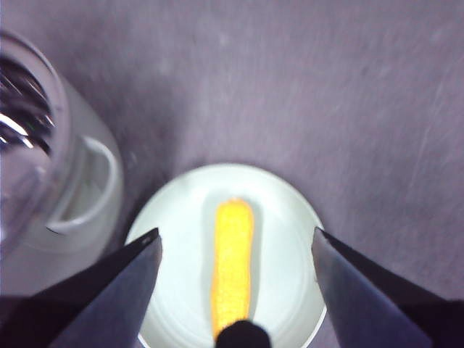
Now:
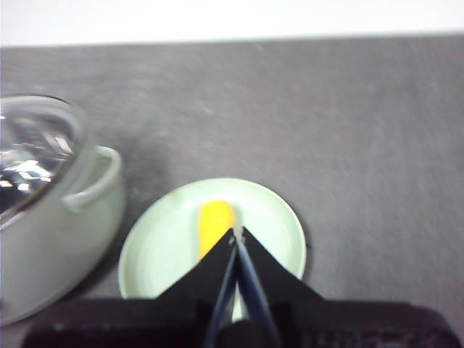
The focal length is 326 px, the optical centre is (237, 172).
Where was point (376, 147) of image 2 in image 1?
[430, 134]
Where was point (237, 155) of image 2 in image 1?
[259, 120]
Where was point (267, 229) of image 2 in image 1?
[289, 235]
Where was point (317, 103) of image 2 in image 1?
[366, 50]
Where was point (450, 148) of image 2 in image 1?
out of view
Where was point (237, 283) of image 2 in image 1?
on the gripper
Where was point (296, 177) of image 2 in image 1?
[328, 164]
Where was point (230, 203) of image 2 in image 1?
[249, 194]
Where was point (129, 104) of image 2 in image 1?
[117, 11]
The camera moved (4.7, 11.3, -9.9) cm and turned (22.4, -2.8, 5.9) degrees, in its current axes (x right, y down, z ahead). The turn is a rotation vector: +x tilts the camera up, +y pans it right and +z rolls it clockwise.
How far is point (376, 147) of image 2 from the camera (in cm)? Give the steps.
Match in image 1: (430, 134)
Lens distortion: small
With the camera's turn undone = (430, 134) rotated by (-22.4, 2.8, -5.9) degrees = (458, 242)
Parallax in y = 242 - 147 = 95 px
Pixels from centre = 242 - 172 = 70 px
Depth = (focal length * move down - pixels from centre * move ahead) / parallax = (326 * 11.3 - 70 * (-9.9)) / 95 = (3683.8 - (-693)) / 95 = 4376.8 / 95 = 46.1 cm
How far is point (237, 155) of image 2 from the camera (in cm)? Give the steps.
Match in image 1: (259, 120)
Lens distortion: small
With the camera's turn undone = (259, 120) rotated by (-22.4, 2.8, -5.9) degrees = (277, 246)
Parallax in y = 246 - 155 = 91 px
Pixels from centre = 246 - 172 = 74 px
Depth = (focal length * move down - pixels from centre * move ahead) / parallax = (326 * 11.3 - 74 * (-9.9)) / 91 = (3683.8 - (-732.6)) / 91 = 4416.4 / 91 = 48.5 cm
